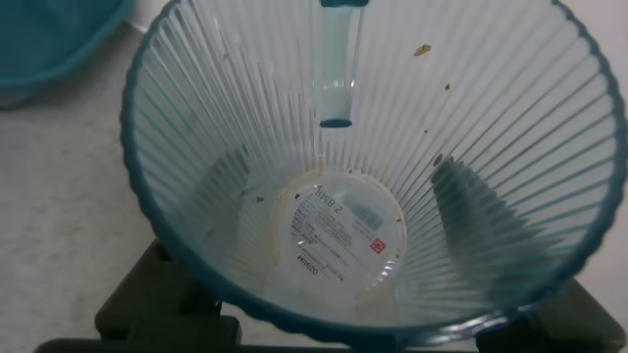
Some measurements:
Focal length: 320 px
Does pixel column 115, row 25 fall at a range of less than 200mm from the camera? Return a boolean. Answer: False
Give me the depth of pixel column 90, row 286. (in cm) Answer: Approx. 24.1cm.
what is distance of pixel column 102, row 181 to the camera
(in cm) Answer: Approx. 27.5cm.
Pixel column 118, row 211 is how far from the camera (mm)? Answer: Approx. 274mm.
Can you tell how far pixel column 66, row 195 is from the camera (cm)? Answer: Approx. 25.4cm.
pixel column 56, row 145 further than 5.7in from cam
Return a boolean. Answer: True
